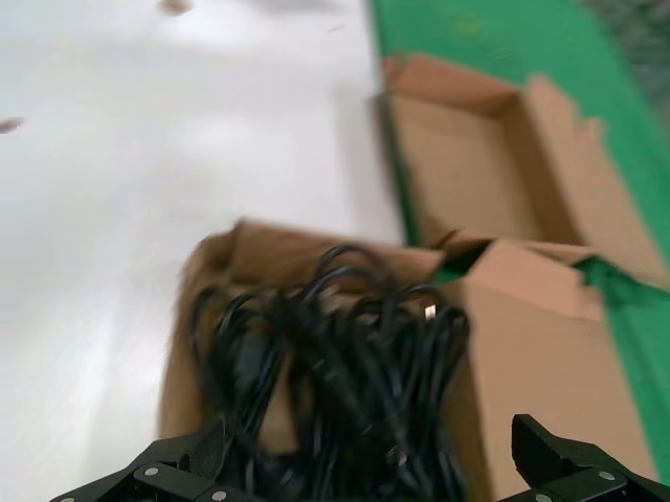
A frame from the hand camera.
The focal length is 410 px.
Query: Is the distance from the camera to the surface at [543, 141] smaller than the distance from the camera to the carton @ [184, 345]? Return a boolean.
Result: False
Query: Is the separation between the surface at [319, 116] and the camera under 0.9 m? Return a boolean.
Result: True
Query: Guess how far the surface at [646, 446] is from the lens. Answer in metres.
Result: Approx. 0.390 m
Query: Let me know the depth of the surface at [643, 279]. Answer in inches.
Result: Approx. 18.3 in
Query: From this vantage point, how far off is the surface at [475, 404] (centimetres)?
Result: Approx. 31.9 cm
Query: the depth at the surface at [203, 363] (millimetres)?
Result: Approx. 264 mm
